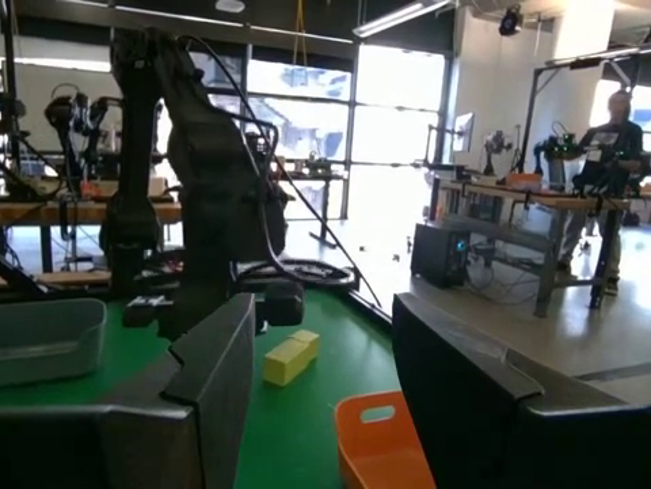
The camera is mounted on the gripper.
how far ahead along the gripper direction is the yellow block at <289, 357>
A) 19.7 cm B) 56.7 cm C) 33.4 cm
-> C) 33.4 cm
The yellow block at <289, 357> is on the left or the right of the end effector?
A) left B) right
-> A) left
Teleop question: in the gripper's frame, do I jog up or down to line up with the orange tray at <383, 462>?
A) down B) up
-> A) down
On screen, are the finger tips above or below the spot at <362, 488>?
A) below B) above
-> B) above
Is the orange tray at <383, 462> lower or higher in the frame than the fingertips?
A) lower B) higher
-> A) lower
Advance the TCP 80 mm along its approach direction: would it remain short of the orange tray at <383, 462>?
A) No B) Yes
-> B) Yes
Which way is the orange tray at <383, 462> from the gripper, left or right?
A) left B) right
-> B) right
